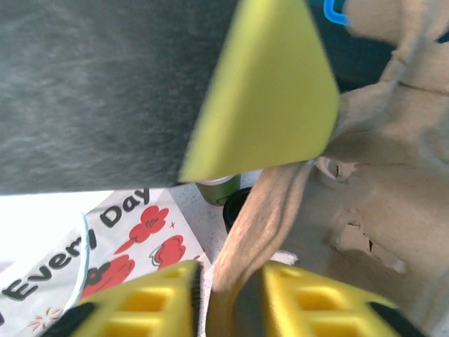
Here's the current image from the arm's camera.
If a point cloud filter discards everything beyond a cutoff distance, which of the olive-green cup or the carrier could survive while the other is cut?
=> The carrier
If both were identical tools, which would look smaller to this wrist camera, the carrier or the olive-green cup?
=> The olive-green cup
